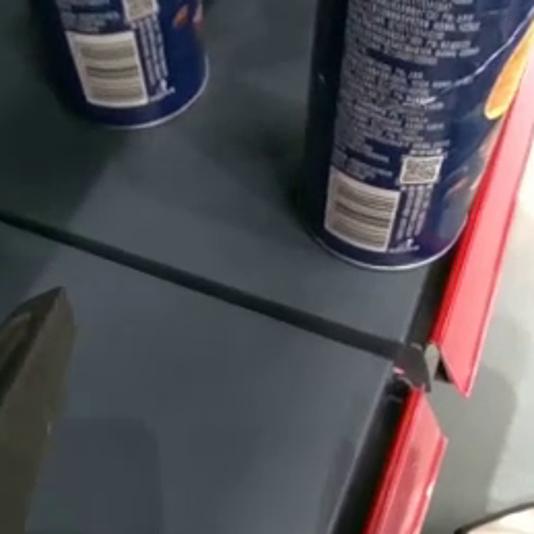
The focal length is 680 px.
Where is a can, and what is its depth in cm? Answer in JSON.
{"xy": [427, 27], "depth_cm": 17.3}
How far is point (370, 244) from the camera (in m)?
0.249
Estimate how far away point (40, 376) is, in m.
0.108
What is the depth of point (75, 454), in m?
0.228
